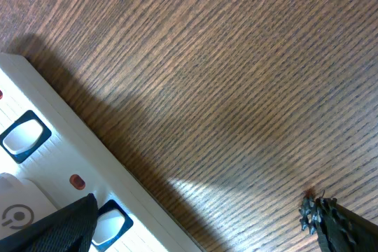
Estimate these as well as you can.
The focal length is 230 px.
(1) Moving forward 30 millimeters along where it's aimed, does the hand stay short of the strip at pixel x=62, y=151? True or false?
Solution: false
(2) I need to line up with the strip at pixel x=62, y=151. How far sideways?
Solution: left 2.5 inches
